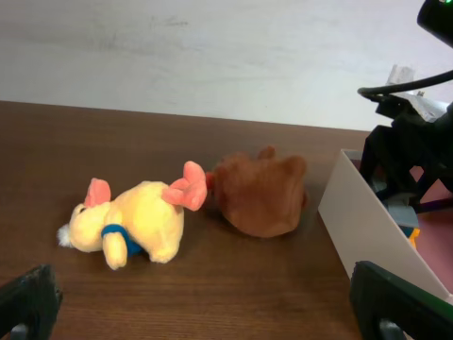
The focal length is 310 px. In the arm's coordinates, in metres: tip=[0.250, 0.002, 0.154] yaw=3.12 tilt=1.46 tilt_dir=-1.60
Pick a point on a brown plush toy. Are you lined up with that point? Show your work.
Brown plush toy: pixel (256, 185)
Going straight down, the gripper lands: below the picture
Gap right in the picture ≈ 0.063 m
Gap up in the picture ≈ 0.206 m
Picture right, in the arm's axes = (cos(yaw), sin(yaw)) = (cos(3.12), sin(3.12)) = (-1.000, 0.022)
Picture up, in the arm's axes = (-sin(yaw), cos(yaw)) = (-0.022, -1.000)
Move = gap right × picture right + gap up × picture up = 0.063 × (-1.000, 0.022) + 0.206 × (-0.022, -1.000) = (-0.068, -0.205) m
New position = tip + move = (0.250, 0.002) + (-0.068, -0.205) = (0.182, -0.203) m
Distance to move = √((-0.068)² + (-0.205)²) = 0.216 m
Lined up (within 0.02 m)? 0.216 ≥ 0.02, so no
